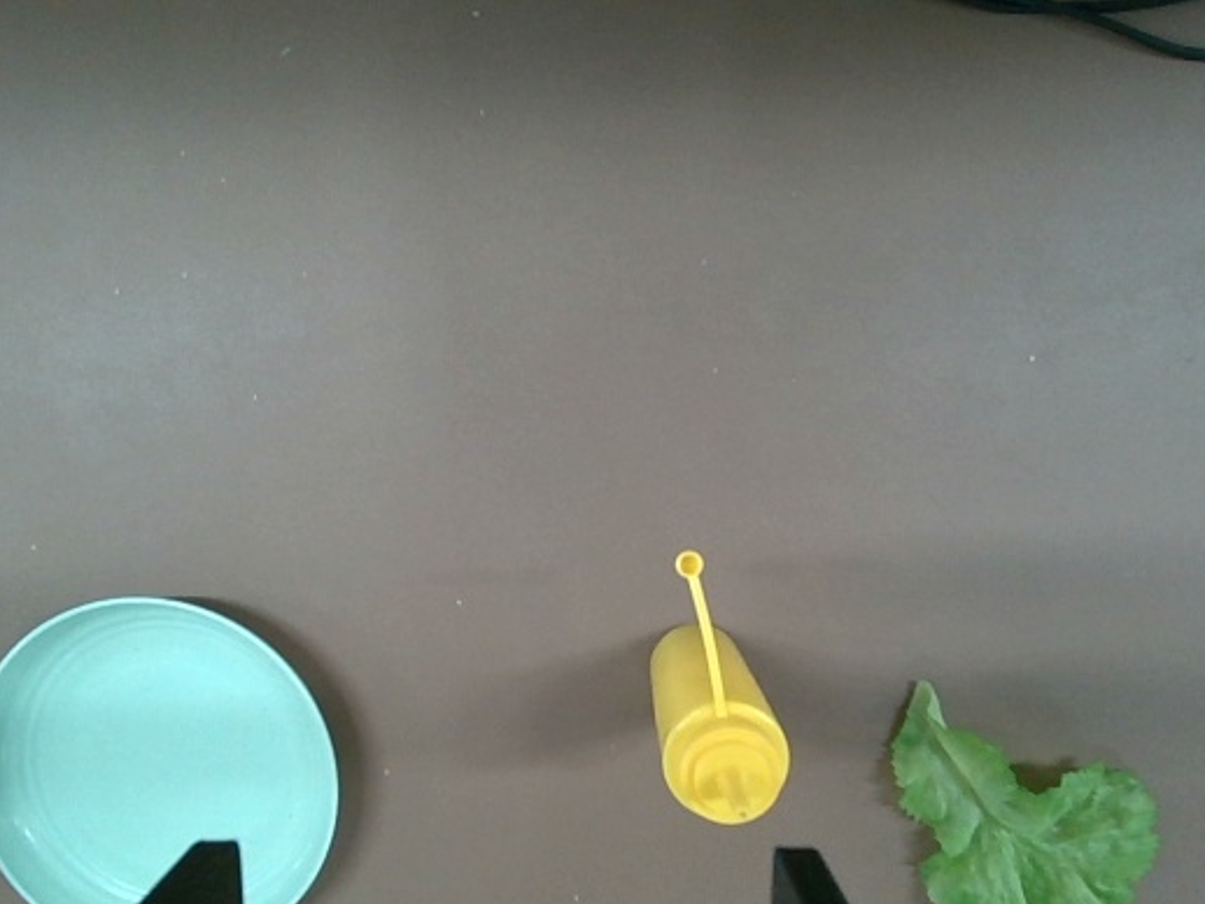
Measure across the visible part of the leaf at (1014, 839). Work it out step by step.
Real size ≈ 13.0 cm
Opposite edges: (903, 790), (1133, 893)
Size in pixels = √((1133 - 903)² + (893 - 790)²) = 252 px
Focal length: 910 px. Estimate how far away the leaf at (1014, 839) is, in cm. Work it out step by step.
Depth = focal length · real size / size in pixels = 910 · 13.0 / 252 = 46.9 cm
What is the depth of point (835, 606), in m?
0.47
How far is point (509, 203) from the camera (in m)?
0.45
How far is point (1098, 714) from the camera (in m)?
0.47
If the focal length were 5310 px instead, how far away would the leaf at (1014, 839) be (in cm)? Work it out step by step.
Depth = focal length · real size / size in pixels = 5310 · 13.0 / 252 = 273.9 cm
